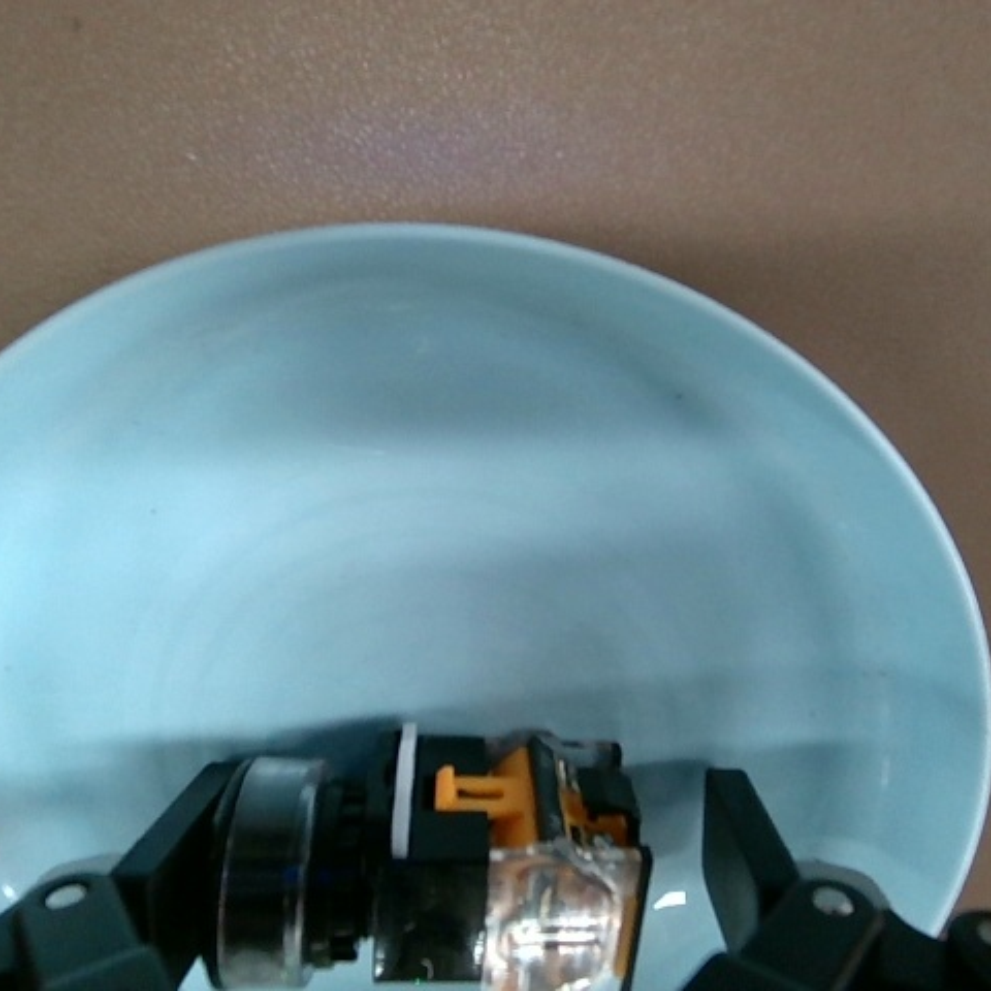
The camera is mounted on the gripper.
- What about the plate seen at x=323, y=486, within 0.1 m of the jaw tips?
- yep
